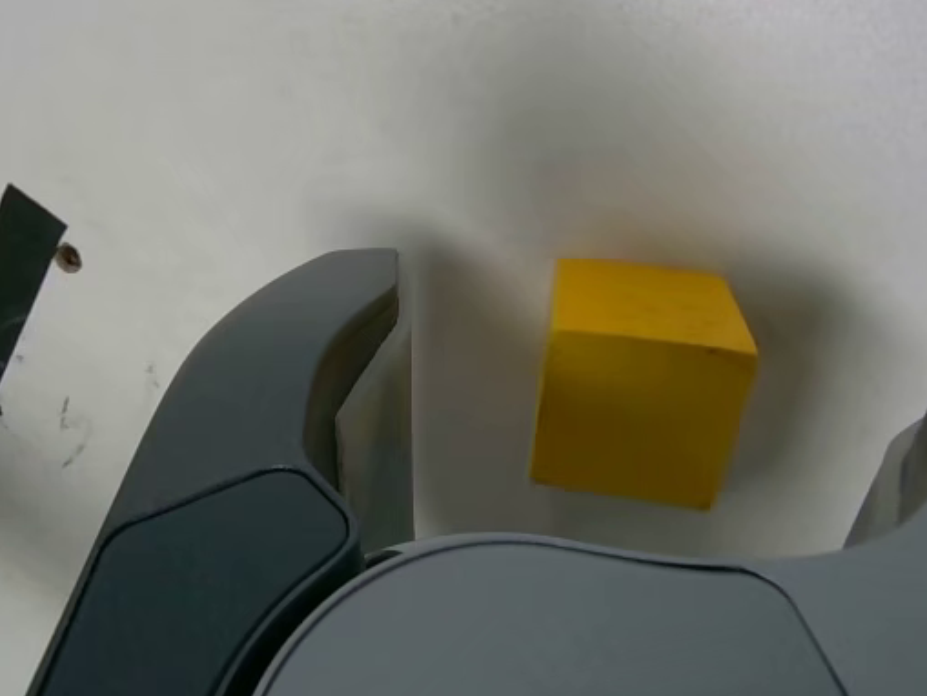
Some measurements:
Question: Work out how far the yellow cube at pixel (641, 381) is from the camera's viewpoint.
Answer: around 13.8 cm

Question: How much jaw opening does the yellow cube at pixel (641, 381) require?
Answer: around 3.9 cm

